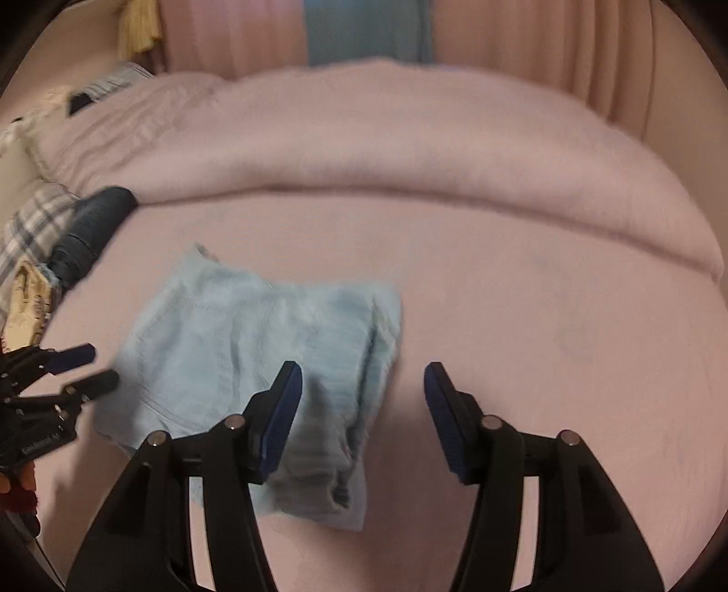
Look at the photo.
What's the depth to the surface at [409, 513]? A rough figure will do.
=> 13 centimetres.
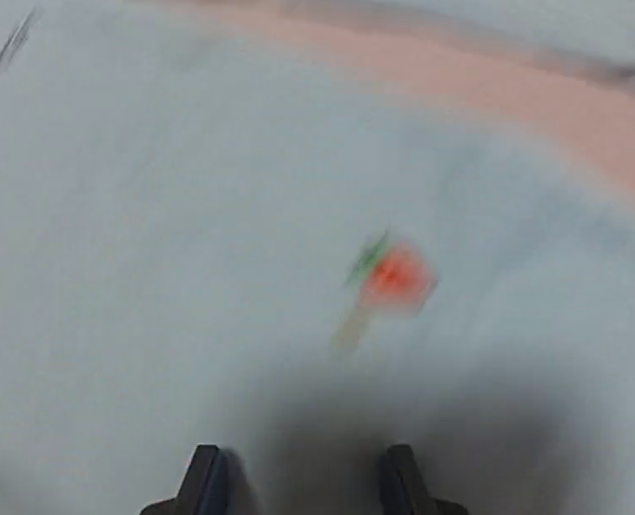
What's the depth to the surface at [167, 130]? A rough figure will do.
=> 15 centimetres.
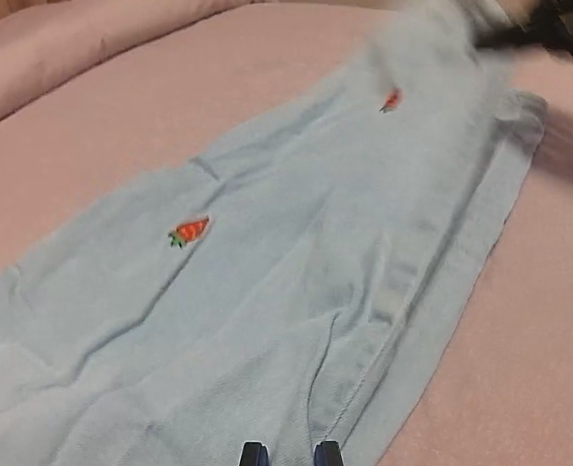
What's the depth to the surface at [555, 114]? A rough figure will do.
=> 30 centimetres.
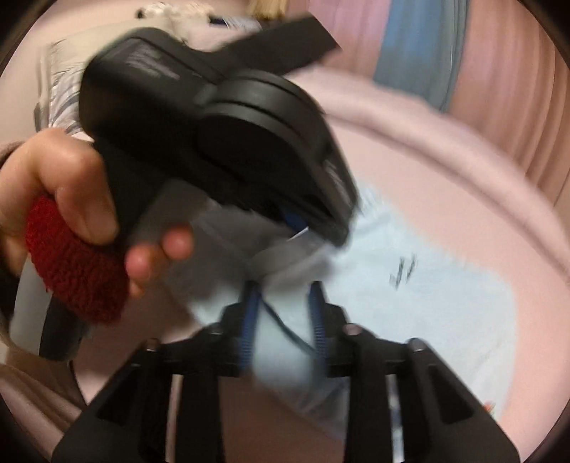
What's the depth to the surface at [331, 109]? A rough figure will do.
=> 49 centimetres.
